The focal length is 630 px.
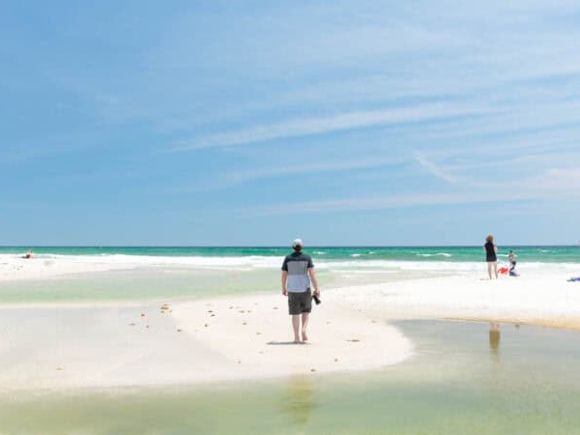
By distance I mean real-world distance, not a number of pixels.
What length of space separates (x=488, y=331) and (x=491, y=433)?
7252mm

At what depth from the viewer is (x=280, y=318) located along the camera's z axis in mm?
14961

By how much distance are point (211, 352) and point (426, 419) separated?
4.86 metres

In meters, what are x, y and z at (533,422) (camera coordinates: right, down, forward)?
(2.50, 2.11, 6.46)

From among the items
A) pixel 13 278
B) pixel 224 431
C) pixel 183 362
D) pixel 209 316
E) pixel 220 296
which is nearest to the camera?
pixel 224 431

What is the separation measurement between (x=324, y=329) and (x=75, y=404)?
6714 millimetres

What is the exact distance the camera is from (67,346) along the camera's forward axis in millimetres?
11345

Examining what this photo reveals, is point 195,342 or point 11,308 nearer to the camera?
point 195,342

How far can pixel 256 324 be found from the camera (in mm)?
14065

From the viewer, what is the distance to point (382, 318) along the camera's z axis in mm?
15338

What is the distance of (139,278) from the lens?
33112 millimetres

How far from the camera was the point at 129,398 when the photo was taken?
7.63m

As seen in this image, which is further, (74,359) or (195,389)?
(74,359)

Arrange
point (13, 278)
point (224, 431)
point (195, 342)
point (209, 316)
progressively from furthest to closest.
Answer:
point (13, 278)
point (209, 316)
point (195, 342)
point (224, 431)

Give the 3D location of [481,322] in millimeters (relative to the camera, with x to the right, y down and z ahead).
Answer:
(4407, 2412, 14463)

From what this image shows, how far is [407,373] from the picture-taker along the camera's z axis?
9013 millimetres

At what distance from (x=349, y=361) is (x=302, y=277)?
1.82m

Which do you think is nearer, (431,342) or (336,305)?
(431,342)

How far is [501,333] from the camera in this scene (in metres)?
12.8

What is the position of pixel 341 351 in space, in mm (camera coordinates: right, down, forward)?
(873, 2260, 10671)

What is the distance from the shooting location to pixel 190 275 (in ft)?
126

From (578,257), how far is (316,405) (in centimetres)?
7452

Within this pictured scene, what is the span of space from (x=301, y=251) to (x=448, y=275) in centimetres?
2670
